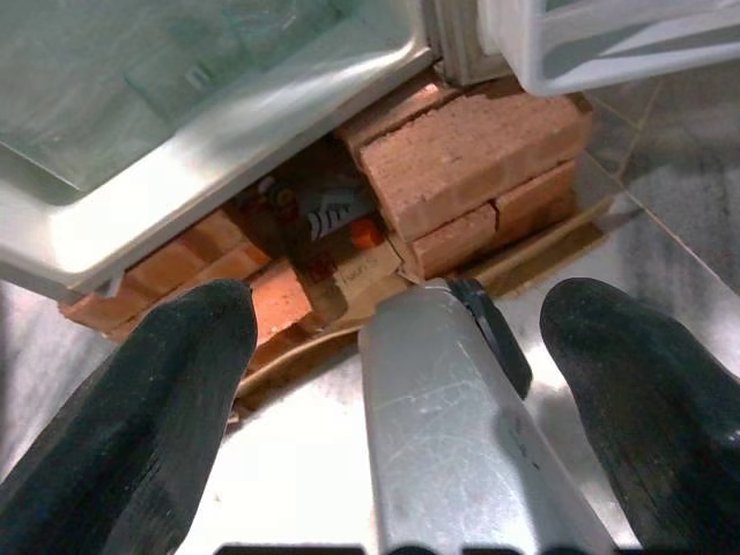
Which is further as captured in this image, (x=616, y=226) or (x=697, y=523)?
(x=616, y=226)

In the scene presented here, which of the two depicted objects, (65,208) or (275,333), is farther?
(275,333)

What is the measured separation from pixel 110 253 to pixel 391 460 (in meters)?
0.398

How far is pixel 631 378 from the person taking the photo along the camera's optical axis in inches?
2.85

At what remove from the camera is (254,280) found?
1.954 ft

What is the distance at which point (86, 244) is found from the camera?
0.446 meters

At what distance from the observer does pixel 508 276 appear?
571 millimetres

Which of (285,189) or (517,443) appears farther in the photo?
(285,189)

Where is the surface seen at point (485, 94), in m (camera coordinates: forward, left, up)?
(0.458, -0.110, 0.179)

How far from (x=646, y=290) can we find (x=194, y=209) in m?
0.513

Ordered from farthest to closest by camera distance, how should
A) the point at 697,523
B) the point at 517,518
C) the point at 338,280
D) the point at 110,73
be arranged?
the point at 338,280, the point at 110,73, the point at 517,518, the point at 697,523

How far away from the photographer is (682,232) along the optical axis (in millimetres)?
569

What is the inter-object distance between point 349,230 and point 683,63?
0.440m

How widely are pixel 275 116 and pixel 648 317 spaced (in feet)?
1.421

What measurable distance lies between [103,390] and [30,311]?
34.72 inches

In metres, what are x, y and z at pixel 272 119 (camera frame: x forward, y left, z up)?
(0.452, 0.096, 0.152)

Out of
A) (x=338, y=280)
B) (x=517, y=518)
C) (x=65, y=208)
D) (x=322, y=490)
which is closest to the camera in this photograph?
(x=517, y=518)

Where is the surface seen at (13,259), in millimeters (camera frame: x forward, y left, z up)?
(395, 304, 15)

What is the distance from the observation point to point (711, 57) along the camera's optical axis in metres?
0.300

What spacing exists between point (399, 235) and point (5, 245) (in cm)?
34.5

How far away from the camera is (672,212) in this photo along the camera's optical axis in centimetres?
58.1

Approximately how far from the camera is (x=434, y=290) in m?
0.243

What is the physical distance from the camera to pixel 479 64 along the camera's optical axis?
0.401 metres
